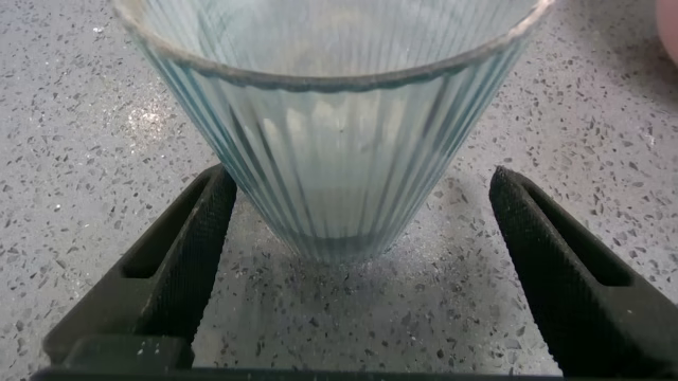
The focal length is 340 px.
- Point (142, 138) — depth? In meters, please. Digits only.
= 0.178
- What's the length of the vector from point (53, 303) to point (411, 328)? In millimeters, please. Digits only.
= 144
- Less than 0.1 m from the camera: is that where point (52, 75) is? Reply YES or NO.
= NO.
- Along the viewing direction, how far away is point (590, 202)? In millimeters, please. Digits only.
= 153
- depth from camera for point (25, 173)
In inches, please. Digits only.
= 6.7
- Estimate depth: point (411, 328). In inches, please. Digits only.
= 5.1
